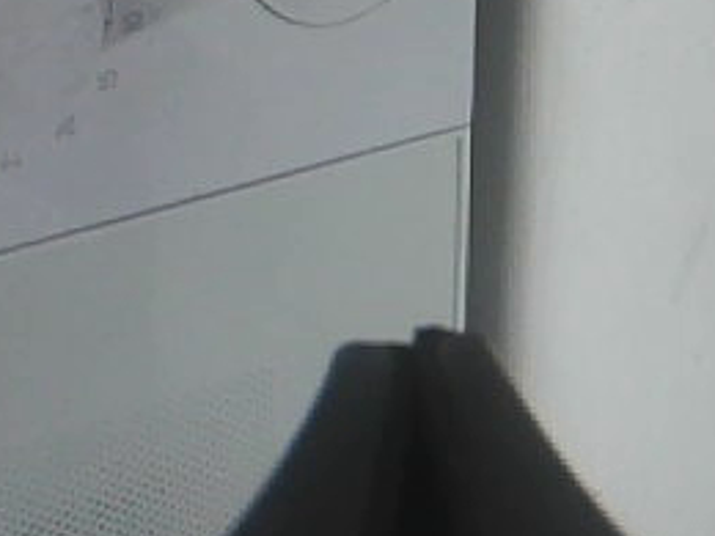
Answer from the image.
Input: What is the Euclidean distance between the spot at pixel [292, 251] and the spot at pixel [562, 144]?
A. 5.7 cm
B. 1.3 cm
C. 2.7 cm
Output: A
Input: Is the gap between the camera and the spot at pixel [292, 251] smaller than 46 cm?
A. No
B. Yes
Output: B
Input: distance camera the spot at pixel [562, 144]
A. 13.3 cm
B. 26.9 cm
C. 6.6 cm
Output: B
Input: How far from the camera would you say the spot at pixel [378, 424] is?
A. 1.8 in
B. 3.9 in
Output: B
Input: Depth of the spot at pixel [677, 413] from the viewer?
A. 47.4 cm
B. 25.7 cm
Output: B
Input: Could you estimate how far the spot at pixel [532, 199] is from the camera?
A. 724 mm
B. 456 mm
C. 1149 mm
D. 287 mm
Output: D
